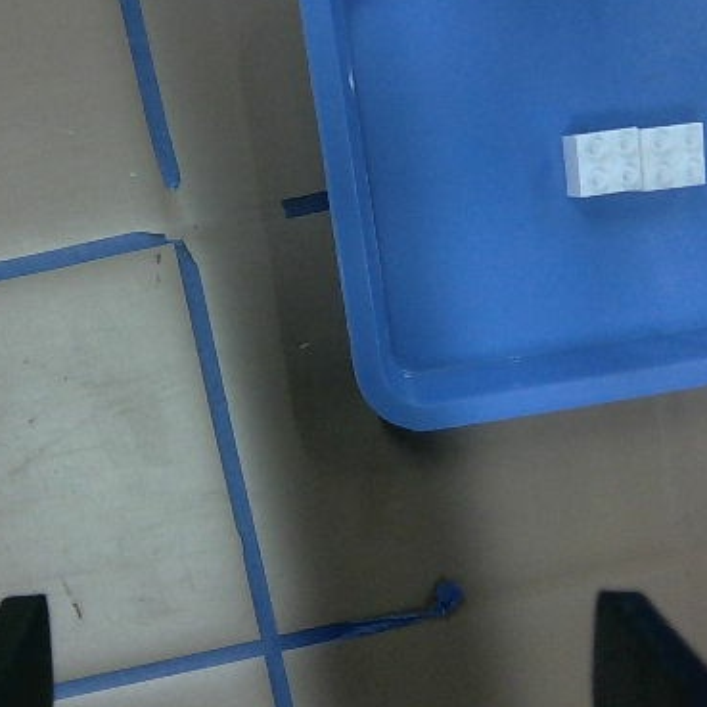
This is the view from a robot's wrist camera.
### Which side edge of the image, left or right, would the blue tray at (497, 16) reach if pushed sideways along the longest route out?
left

### Pulling the block at (600, 159) to centre it in the picture: is the leading edge its left or right side?
left

